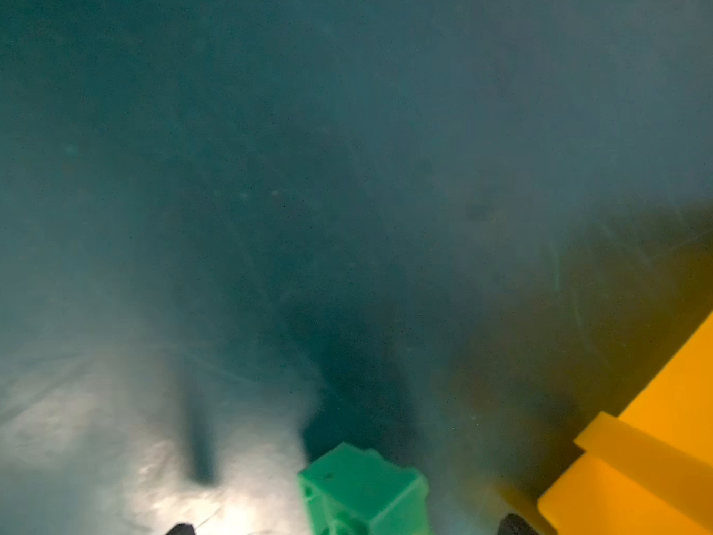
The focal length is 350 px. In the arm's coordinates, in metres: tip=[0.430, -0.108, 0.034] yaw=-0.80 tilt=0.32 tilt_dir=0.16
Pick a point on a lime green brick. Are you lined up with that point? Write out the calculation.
Lime green brick: at (363, 498)
Going straight down, the gripper lands at: (339, 526)
Gap right in the image ≈ 0.006 m
Gap up in the image ≈ 0.008 m
Image right, in the arm's axes = (cos(yaw), sin(yaw)) = (cos(-0.80), sin(-0.80)) = (0.697, -0.717)
Image up, in the arm's axes = (-sin(yaw), cos(yaw)) = (0.717, 0.697)
Move = gap right × image right + gap up × image up = 0.006 × (0.697, -0.717) + 0.008 × (0.717, 0.697) = (0.010, 0.001) m
Target = tip + move = (0.430, -0.108) + (0.010, 0.001) = (0.440, -0.107) m
Distance to move = √(0.010² + 0.001²) = 0.010 m
Lined up (within 0.02 m)? 0.010 < 0.02, so yes
